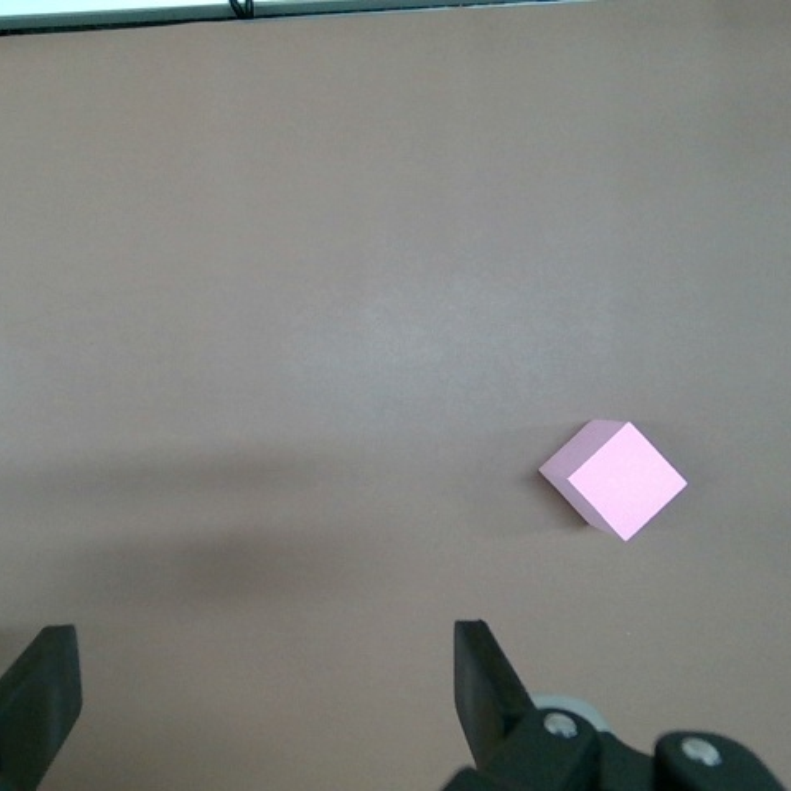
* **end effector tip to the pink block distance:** 13.7 in
